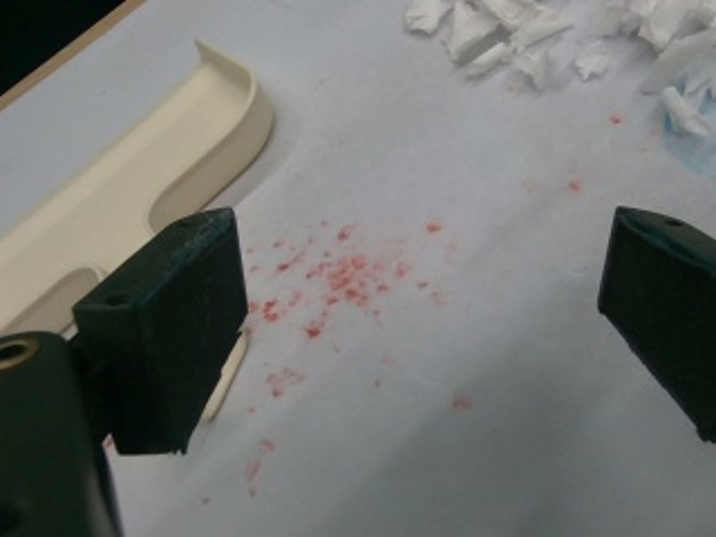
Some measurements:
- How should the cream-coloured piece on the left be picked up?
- Grip it gently by one of its raised edges and lift it slowly.
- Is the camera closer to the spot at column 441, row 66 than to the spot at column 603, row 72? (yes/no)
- no
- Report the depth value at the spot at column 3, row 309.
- approximately 226 millimetres
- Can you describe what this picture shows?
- A gripper's two dark jaws are open above a pale covered surface with scattered red specks, a cream-coloured curved piece at the left and torn white scraps at the top right.
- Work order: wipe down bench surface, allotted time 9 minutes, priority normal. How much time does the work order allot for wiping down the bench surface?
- The work order allots 9 minutes.
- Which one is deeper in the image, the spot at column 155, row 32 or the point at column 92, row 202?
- the spot at column 155, row 32
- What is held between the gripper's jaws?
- Nothing is held between the jaws; they are open with a gap between them.
